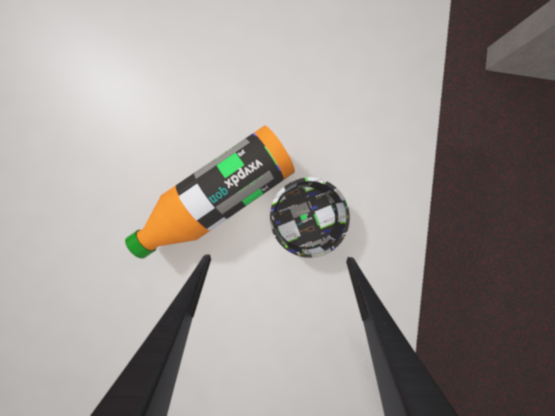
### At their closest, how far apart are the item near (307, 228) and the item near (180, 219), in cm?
0.6 centimetres.

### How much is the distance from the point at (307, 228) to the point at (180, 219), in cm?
14.7 centimetres.

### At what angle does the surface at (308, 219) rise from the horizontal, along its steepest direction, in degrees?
0 deg.

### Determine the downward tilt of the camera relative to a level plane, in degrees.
87 deg.

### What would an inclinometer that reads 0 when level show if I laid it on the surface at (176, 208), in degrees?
6 deg.

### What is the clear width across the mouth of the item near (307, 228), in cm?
8.2 centimetres.

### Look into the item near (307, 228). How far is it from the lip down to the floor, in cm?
3.2 centimetres.

